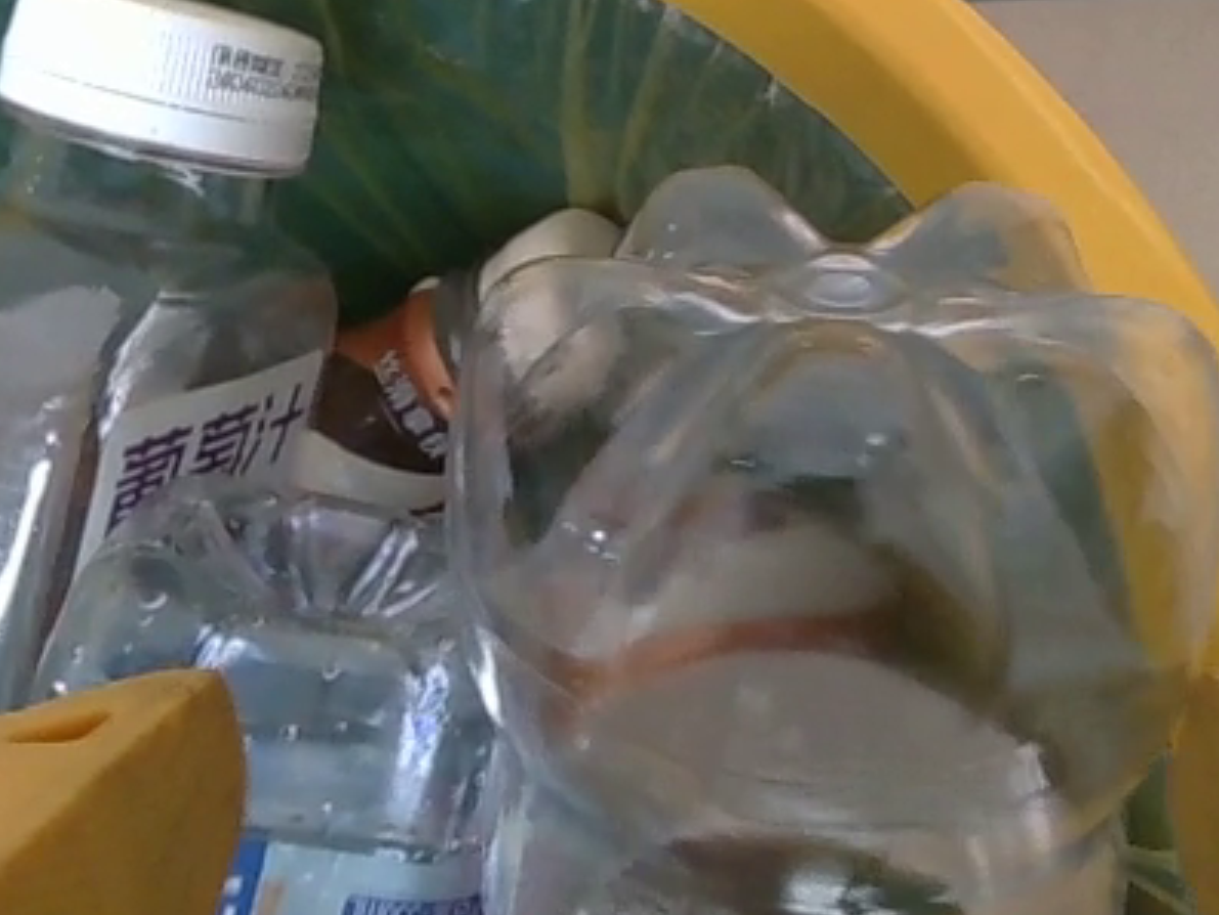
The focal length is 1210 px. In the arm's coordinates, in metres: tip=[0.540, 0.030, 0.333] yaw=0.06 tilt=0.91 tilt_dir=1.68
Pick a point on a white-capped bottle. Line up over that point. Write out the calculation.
White-capped bottle: at (62, 360)
Spot straight below the gripper: (773, 822)
Gap right in the image ≈ -0.081 m
Gap up in the image ≈ 0.045 m
Image right, in the arm's axes = (cos(yaw), sin(yaw)) = (cos(0.06), sin(0.06)) = (0.998, 0.060)
Image up, in the arm's axes = (-sin(yaw), cos(yaw)) = (-0.060, 0.998)
Move = gap right × image right + gap up × image up = -0.081 × (0.998, 0.060) + 0.045 × (-0.060, 0.998) = (-0.084, 0.040) m
Target = tip + move = (0.540, 0.030) + (-0.084, 0.040) = (0.456, 0.070) m
Distance to move = √((-0.084)² + 0.040²) = 0.093 m
Lined up to begin with (within 0.02 m)? 0.093 ≥ 0.02, so no
